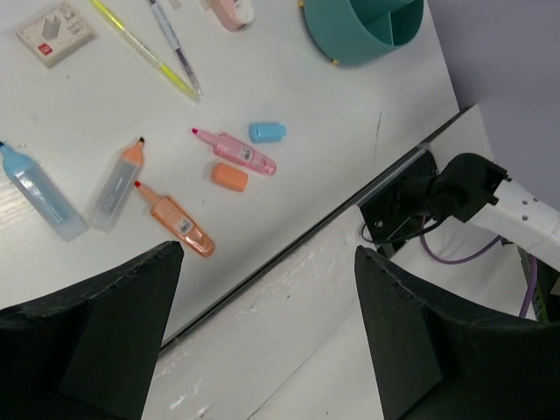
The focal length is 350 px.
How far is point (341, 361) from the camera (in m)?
0.523
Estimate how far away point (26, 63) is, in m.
0.307
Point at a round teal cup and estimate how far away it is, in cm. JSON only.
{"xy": [354, 31], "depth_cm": 41.0}
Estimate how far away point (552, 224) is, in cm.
42.3
